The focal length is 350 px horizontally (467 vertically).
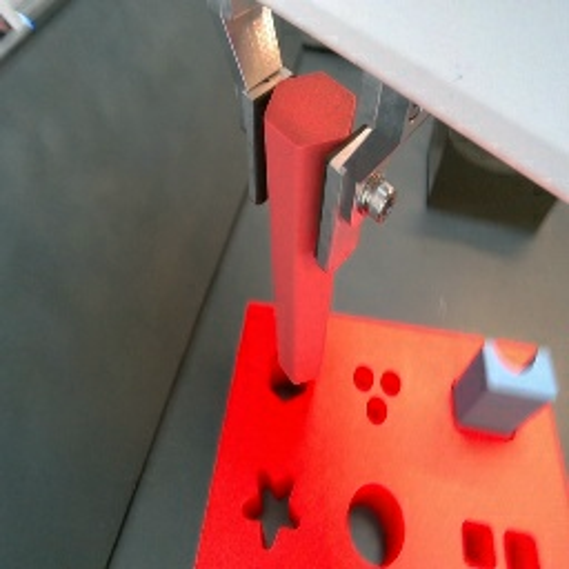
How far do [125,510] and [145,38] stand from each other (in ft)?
1.071

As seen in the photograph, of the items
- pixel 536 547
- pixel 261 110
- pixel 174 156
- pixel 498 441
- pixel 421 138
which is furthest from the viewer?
pixel 421 138

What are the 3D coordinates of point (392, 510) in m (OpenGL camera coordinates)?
(0.077, -0.112, -0.232)

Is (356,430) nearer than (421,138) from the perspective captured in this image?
Yes

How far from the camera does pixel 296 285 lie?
0.543ft

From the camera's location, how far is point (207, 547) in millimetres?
215

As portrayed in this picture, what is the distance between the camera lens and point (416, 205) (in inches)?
15.95

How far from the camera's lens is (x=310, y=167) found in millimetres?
121

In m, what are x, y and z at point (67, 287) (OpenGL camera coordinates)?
(-0.159, 0.000, -0.262)

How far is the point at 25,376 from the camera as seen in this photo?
234mm

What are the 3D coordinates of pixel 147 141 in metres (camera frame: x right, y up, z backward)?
(-0.124, 0.104, -0.330)

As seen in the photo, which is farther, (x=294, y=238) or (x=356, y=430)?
(x=356, y=430)

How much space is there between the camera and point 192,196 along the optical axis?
0.357 meters

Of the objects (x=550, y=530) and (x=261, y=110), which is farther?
(x=550, y=530)

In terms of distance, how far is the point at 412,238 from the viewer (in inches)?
15.10

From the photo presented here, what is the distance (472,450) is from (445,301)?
5.42 inches

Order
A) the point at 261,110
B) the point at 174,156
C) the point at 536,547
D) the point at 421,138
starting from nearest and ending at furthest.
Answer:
the point at 261,110
the point at 536,547
the point at 174,156
the point at 421,138

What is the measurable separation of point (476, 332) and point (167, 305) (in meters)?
0.293

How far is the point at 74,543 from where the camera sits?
0.240 m

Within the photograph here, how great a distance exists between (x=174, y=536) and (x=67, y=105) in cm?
27.2

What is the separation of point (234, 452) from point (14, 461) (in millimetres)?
141

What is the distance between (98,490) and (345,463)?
0.182m

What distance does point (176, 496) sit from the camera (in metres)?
0.275
